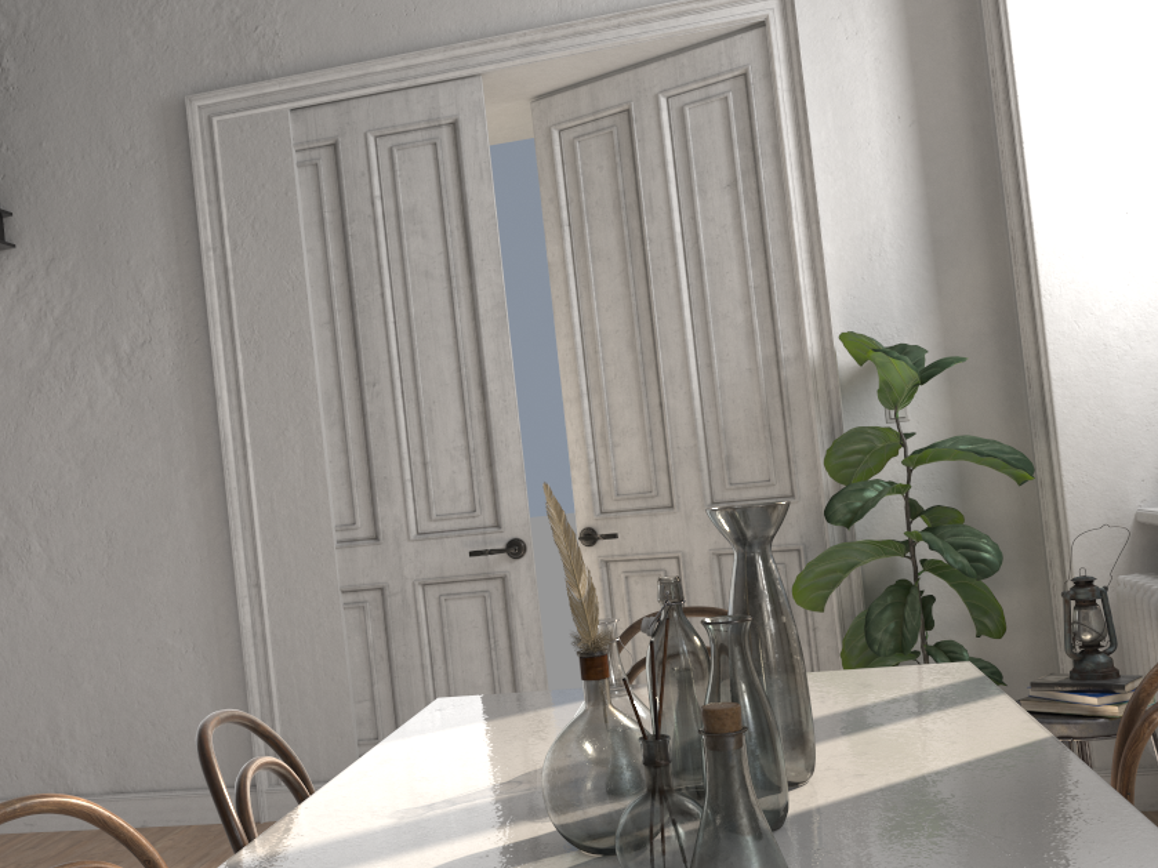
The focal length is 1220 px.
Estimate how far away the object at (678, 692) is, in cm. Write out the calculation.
Opposite edges: (675, 576), (695, 801)
Actual size ≈ 29.9 cm
Size in pixels = √((695 - 675)² + (801 - 576)²) = 226 px
Depth = focal length × actual size / size in pixels = 1220 × 29.9 / 226 = 161.4 cm
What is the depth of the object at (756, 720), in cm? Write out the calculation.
Opposite edges: (716, 616), (772, 830)
Actual size ≈ 27.0 cm
Size in pixels = √((772 - 716)² + (830 - 616)²) = 221 px
Depth = focal length × actual size / size in pixels = 1220 × 27.0 / 221 = 149.0 cm
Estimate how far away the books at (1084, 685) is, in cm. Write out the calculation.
Opposite edges: (1029, 684), (1137, 684)
Actual size ≈ 26.7 cm
Size in pixels = 1137 - 1029 = 108 px
Depth = focal length × actual size / size in pixels = 1220 × 26.7 / 108 = 301.6 cm
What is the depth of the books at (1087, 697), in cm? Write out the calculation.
Opposite edges: (1029, 696), (1129, 698)
Actual size ≈ 24.9 cm
Size in pixels = √((1129 - 1029)² + (698 - 696)²) = 100 px
Depth = focal length × actual size / size in pixels = 1220 × 24.9 / 100 = 303.8 cm
